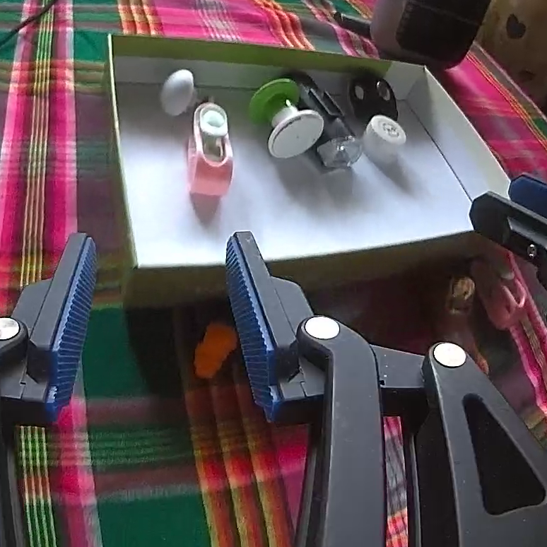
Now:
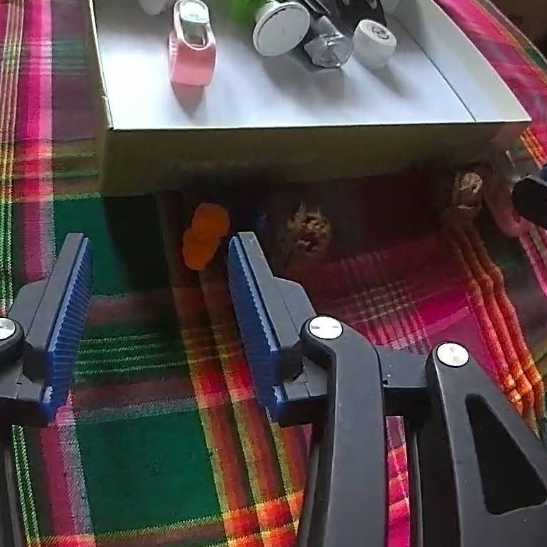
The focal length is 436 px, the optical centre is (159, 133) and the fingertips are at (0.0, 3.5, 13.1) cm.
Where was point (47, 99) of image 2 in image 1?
[73, 206]
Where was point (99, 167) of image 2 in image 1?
[121, 282]
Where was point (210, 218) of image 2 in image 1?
[220, 337]
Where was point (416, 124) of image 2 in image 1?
[420, 240]
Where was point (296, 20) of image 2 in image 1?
[310, 127]
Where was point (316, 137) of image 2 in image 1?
[324, 262]
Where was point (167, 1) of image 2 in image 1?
[188, 104]
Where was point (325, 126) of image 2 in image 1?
[332, 253]
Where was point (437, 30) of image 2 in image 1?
[447, 118]
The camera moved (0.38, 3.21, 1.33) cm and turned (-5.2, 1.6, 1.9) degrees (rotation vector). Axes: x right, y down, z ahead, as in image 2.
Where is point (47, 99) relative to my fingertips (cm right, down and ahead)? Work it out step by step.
Same point in image 1: (73, 206)
Lens distortion: small
Without the rotation = (73, 206) rotated by (5.2, -1.6, -1.9) degrees = (63, 169)
Parallax in y = 169 − 99 = 70 px
Pixels from centre = 169 − 133 = 36 px
Depth = (focal length × move down − pixels from centre × move ahead) ÷ parallax = (436 × 3.21 − 36 × 1.33) ÷ 70 = (1399.56 − 47.88) ÷ 70 = 1351.68 ÷ 70 = 19.3 cm
Right of the camera ≈ -5.1 cm
Down from the camera ≈ -1.6 cm
Offset = (right, down, depth) − fingertips = (-5.1, -1.6, 19.3) − (0.0, 3.5, 13.1) = (-5.1, -5.1, 6.2) cm
Between the fingers? no
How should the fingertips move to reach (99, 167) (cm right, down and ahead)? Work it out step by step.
Same point in image 1: (121, 282)
Lens distortion: too large to triangulate
Depth ≈ 15.2 cm
Right of the camera = (x − centre x) × depth ÷ focal length = (99 − 159) × 15.2 ÷ 436 = -2.1 cm
Down from the camera = (y − centre y) × depth ÷ focal length = (167 − 133) × 15.2 ÷ 436 = 1.2 cm
Offset = (right, down, depth) − fingertips = (-2.1, 1.2, 15.2) − (0.0, 3.5, 13.1) = (-2.1, -2.3, 2.1) cm
Between the fingers? no
